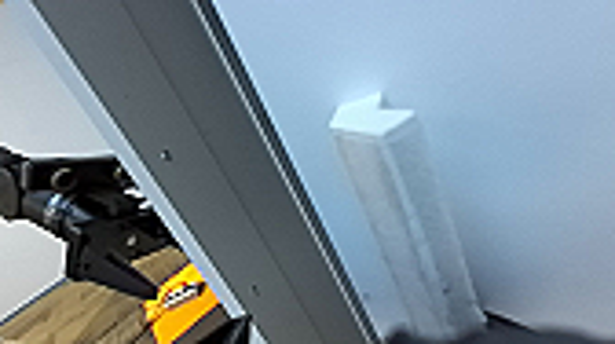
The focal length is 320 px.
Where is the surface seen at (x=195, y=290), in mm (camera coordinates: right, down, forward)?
(-624, 702, 1933)

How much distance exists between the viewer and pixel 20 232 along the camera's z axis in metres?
1.666

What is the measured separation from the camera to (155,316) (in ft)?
6.229

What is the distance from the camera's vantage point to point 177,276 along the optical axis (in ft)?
7.062

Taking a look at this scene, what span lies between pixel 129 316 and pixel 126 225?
2.076 meters

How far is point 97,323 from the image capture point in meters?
2.070

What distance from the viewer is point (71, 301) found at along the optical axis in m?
2.486

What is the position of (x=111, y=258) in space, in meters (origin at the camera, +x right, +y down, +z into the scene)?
(-0.165, 0.073, 0.281)

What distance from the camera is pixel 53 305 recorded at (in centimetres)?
255.4

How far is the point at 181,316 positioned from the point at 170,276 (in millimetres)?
455

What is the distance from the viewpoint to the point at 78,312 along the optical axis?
2291 mm

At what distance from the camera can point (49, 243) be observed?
1748 millimetres

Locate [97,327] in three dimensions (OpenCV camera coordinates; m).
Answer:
(-1.294, 0.978, 2.037)

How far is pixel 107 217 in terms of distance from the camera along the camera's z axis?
303 mm
